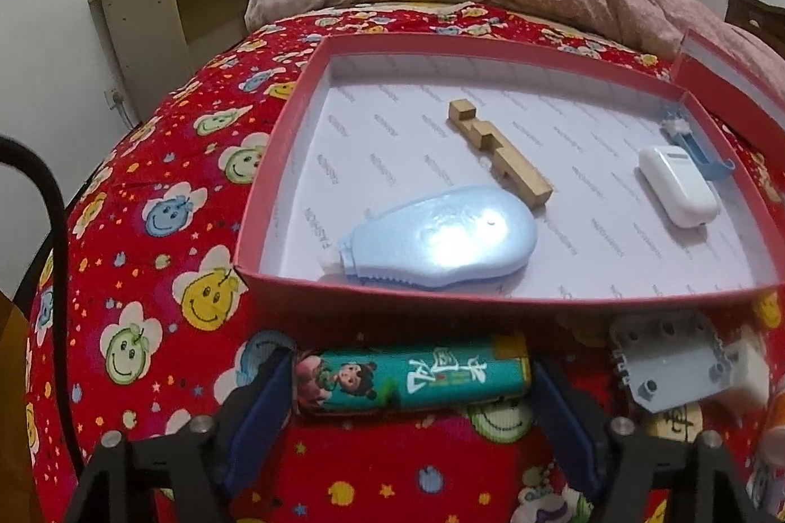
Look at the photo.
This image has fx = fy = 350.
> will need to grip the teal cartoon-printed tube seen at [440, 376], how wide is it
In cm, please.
Looks like 2.1 centimetres.
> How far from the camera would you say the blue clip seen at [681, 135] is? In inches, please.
Around 7.1 inches.
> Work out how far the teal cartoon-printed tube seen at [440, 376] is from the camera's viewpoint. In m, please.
Roughly 0.106 metres from the viewpoint.
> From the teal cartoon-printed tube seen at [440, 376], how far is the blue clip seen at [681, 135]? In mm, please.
Roughly 240 millimetres.
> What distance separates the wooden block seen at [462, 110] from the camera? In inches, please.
Maybe 6.7 inches.
